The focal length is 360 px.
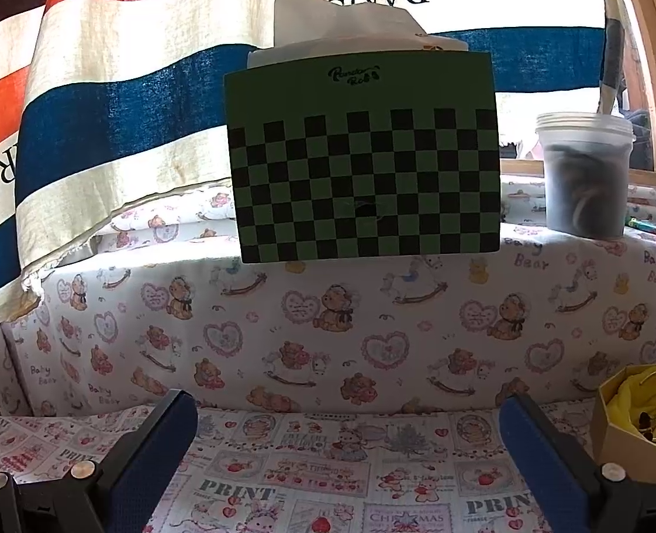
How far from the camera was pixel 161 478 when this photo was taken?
0.250 feet

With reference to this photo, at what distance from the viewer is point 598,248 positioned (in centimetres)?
22.1

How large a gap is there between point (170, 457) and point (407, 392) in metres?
0.229

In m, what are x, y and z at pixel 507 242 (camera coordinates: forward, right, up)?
(0.239, 0.131, 0.019)

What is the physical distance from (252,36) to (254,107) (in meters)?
0.090

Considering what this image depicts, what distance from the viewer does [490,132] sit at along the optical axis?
19.6 cm

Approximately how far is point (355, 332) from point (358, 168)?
0.401 ft

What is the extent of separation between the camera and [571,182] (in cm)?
24.0

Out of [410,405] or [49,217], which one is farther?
[410,405]

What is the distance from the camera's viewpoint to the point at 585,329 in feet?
0.778

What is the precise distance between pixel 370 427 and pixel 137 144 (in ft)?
0.966

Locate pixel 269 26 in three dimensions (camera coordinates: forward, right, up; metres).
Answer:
(0.249, -0.050, 0.201)

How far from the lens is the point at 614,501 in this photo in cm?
4.3

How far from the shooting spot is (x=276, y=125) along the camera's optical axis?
0.213 m

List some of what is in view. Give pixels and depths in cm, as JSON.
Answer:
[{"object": "striped curtain", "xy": [113, 44], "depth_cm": 20.8}]

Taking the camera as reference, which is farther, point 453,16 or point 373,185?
point 453,16

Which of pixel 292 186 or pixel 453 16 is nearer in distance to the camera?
pixel 292 186

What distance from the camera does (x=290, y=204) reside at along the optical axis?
0.227 meters
